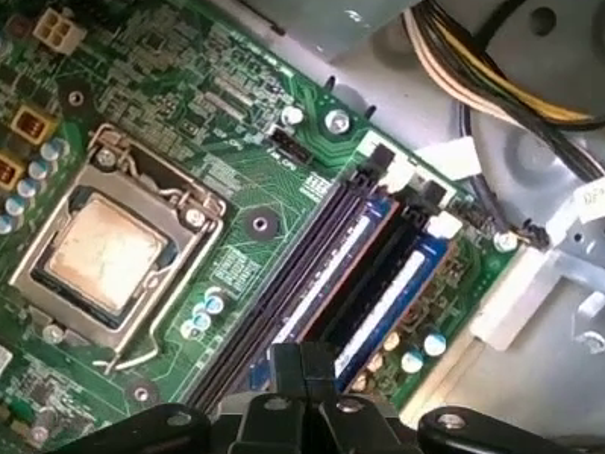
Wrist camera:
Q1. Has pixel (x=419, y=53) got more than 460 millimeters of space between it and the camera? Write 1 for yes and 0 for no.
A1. 0

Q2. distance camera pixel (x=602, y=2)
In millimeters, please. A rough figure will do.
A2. 215 millimeters

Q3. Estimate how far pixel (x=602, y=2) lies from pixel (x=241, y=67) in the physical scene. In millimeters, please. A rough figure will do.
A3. 129 millimeters

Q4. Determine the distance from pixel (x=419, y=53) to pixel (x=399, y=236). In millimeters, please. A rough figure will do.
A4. 59 millimeters

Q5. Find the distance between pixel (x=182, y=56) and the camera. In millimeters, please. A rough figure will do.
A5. 194 millimeters

